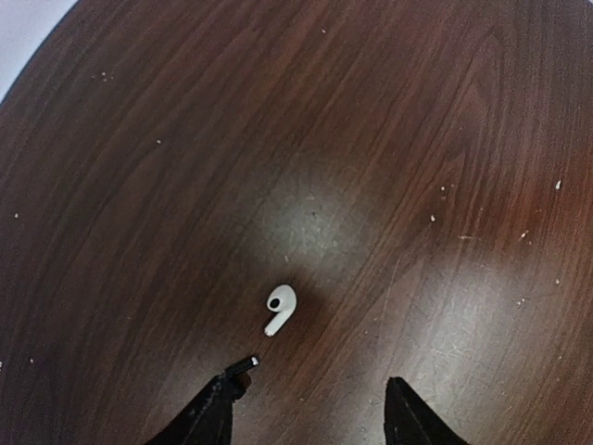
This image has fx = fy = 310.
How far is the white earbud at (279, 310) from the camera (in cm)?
17.5
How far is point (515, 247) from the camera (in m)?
0.185
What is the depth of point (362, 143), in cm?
19.5
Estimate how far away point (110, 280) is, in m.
0.183
